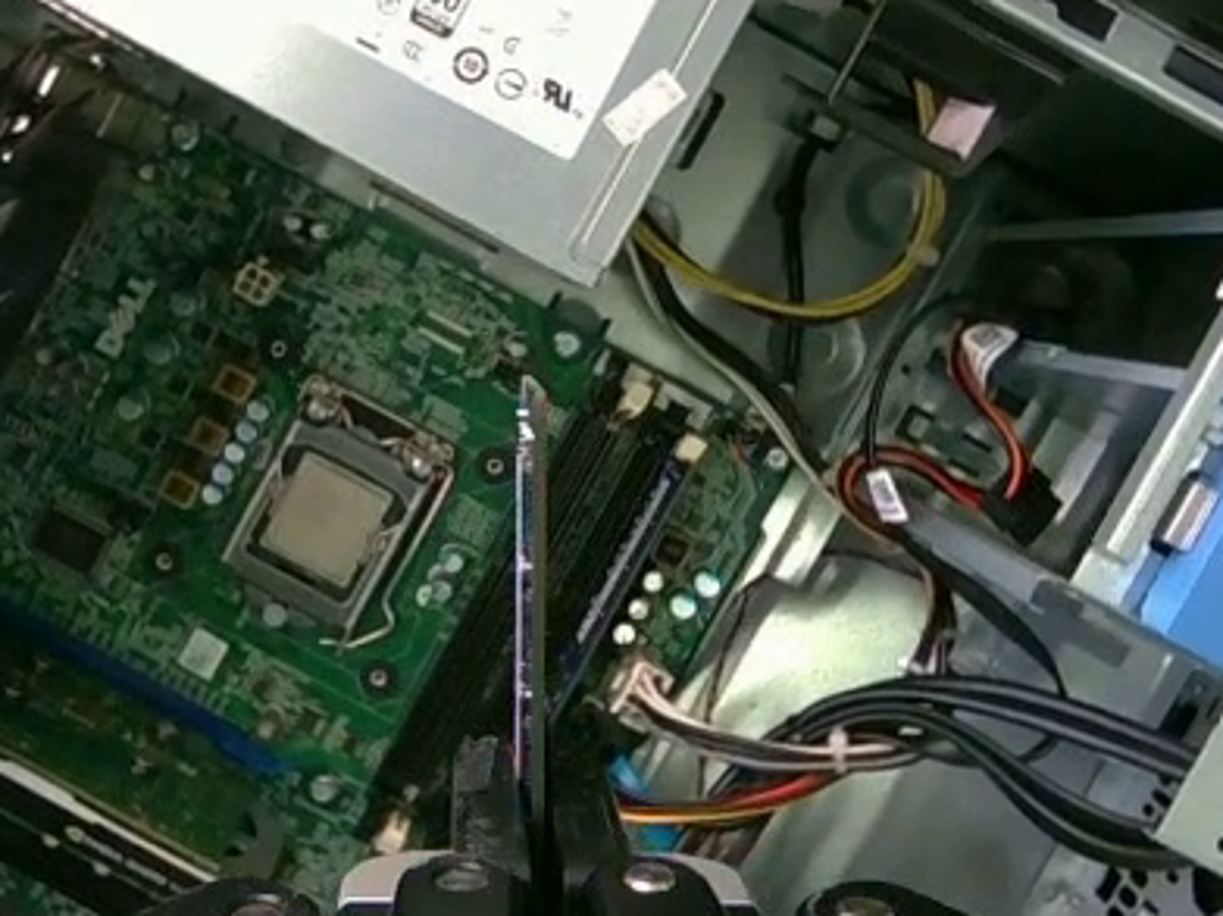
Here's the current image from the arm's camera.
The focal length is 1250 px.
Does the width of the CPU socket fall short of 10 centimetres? Yes
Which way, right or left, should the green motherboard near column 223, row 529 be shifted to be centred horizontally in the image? Right
